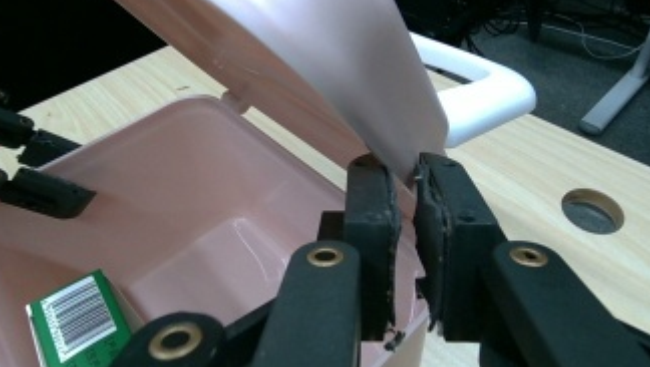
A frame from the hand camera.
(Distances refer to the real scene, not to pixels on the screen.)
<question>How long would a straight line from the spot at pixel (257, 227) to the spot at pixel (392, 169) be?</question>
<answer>29.0 centimetres.</answer>
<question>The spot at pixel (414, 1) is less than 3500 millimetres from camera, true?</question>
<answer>Yes.</answer>
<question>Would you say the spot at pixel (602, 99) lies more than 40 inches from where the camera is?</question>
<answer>Yes.</answer>
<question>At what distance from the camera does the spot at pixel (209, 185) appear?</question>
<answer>34.7 centimetres.</answer>
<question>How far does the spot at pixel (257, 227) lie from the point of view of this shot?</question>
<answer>37.5 centimetres.</answer>
